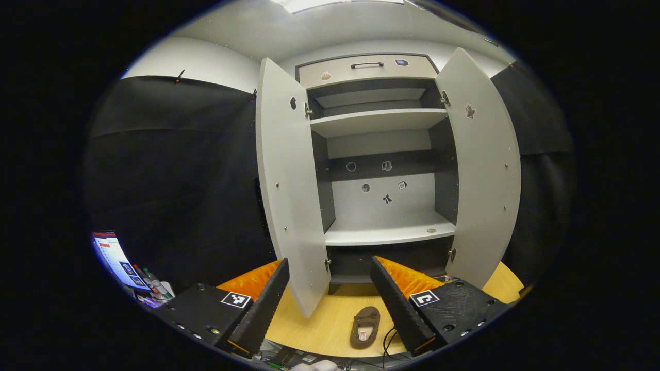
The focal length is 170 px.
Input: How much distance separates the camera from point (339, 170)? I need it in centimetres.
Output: 74.3 cm.
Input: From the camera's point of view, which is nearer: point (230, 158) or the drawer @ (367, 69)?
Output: The drawer @ (367, 69).
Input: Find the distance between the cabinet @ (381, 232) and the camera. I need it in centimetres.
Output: 54.0 cm.
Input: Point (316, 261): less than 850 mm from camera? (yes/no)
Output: Yes.
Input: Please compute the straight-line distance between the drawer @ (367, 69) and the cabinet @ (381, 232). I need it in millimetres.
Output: 643 mm.
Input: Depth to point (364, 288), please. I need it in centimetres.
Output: 55.8 cm.
